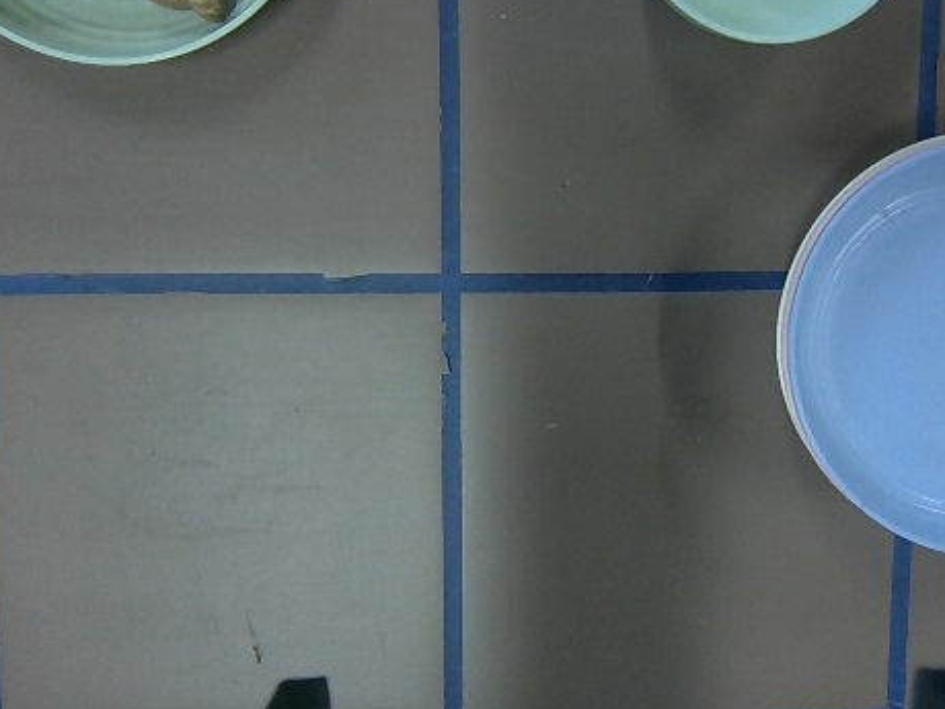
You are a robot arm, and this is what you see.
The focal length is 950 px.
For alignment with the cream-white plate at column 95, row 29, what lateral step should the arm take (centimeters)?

About 22.5 centimeters left.

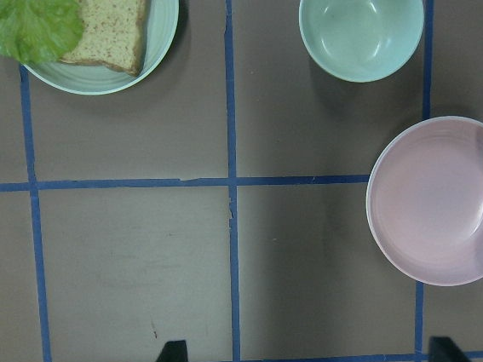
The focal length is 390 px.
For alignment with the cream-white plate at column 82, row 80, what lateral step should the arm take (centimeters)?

About 23.7 centimeters left.

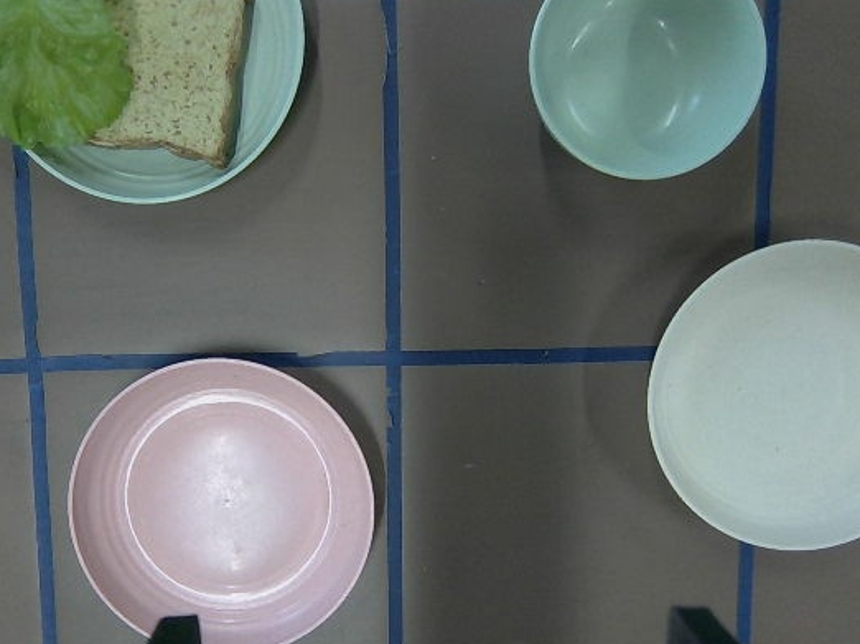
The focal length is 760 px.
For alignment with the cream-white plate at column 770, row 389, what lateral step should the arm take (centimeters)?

About 25.2 centimeters right.

